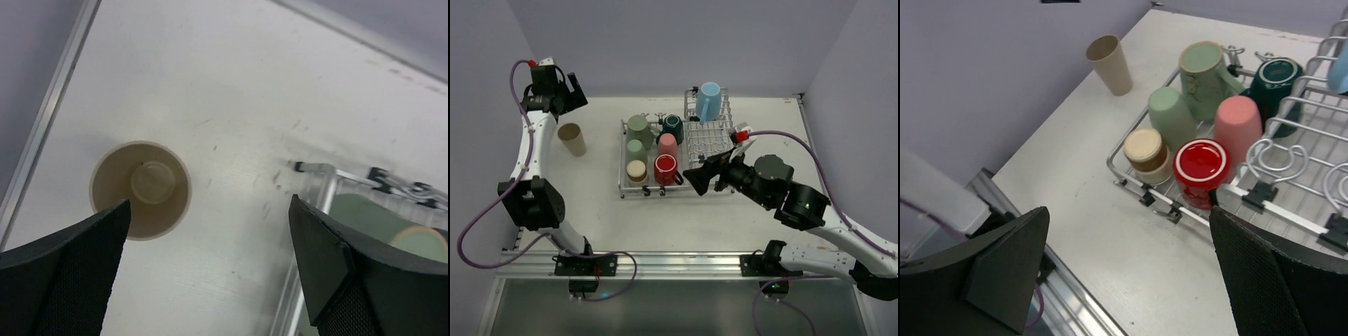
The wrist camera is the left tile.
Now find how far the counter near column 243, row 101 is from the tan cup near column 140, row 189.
18.0 cm.
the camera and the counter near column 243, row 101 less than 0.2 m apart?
No.
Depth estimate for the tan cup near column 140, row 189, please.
36.3 cm.
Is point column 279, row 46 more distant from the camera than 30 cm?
Yes.
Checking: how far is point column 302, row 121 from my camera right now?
40.4 cm.
